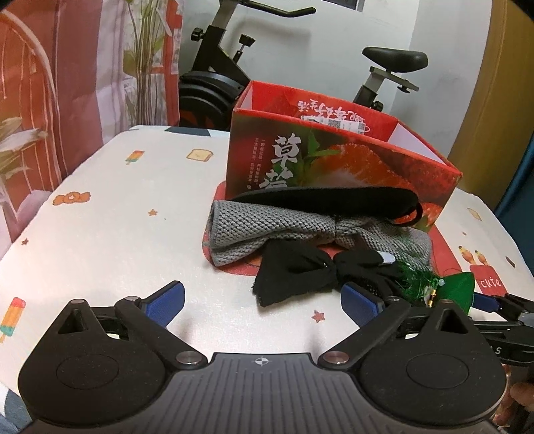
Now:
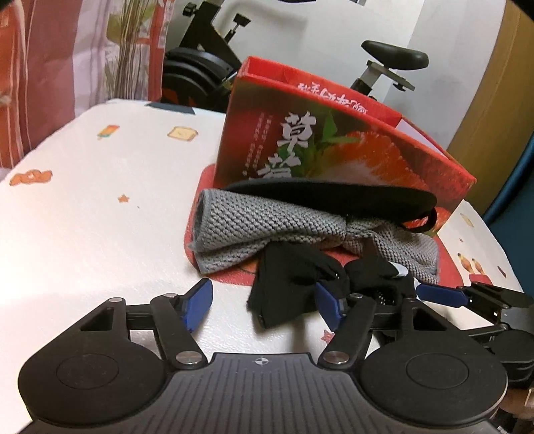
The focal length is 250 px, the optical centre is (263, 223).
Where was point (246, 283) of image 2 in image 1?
[251, 274]
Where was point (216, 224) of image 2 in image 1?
[223, 226]
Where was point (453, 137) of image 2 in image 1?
[458, 131]
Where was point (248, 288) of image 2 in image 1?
[252, 277]
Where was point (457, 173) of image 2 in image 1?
[440, 170]
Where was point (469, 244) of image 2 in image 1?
[473, 236]
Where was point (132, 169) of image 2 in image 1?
[158, 188]
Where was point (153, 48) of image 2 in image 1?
[167, 75]
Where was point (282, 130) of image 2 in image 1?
[274, 150]
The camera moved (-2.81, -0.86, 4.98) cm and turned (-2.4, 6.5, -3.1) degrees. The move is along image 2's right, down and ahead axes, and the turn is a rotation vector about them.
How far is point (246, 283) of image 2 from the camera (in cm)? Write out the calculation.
Same point in image 1: (251, 274)
Lens distortion: small
Without the rotation = (251, 274) rotated by (2.4, -6.5, 3.1) degrees = (220, 262)
Parallax in x = 220 - 246 = -26 px
Pixels from centre = 220 - 263 = -43 px
Depth = (focal length × move right - pixels from centre × move ahead) / parallax = (250 × (-2.81) - (-43) × 4.98) / (-26) = (-702.5 - (-214.14)) / (-26) = -488.36 / (-26) = 18.8 cm
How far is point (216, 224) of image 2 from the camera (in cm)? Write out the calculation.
Same point in image 1: (223, 226)
Lens distortion: small
Without the rotation = (223, 226) rotated by (2.4, -6.5, 3.1) degrees = (193, 212)
Parallax in x = 193 - 216 = -23 px
Pixels from centre = 193 - 263 = -70 px
Depth = (focal length × move right - pixels from centre × move ahead) / parallax = (250 × (-2.81) - (-70) × 4.98) / (-23) = (-702.5 - (-348.6)) / (-23) = -353.9 / (-23) = 15.4 cm
